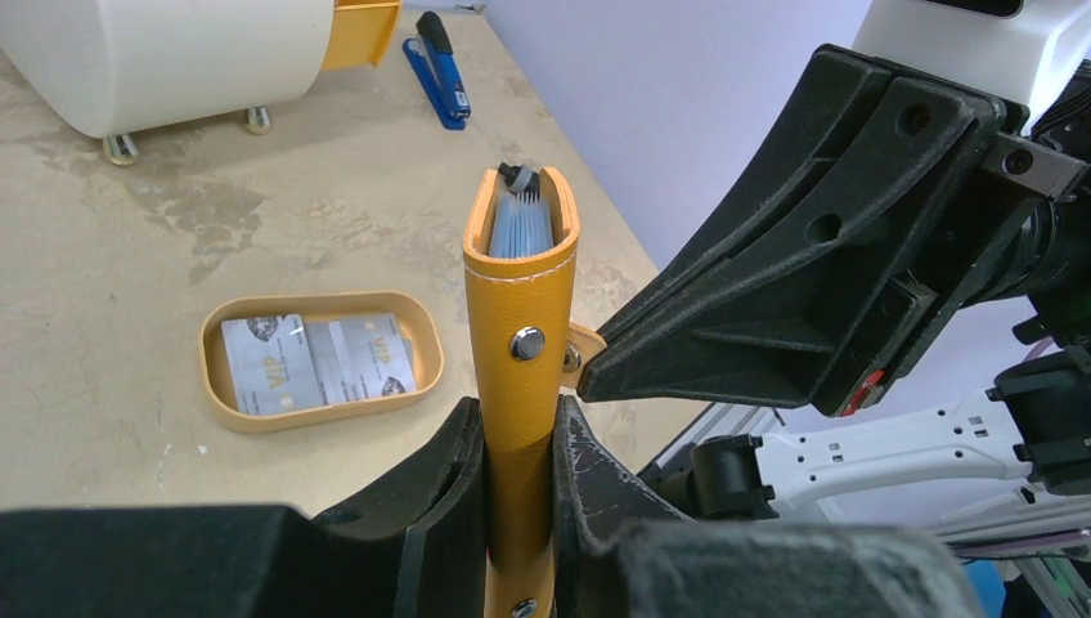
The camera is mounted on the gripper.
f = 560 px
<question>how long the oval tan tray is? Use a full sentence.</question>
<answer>Measured end to end, the oval tan tray is approximately 19.1cm.</answer>
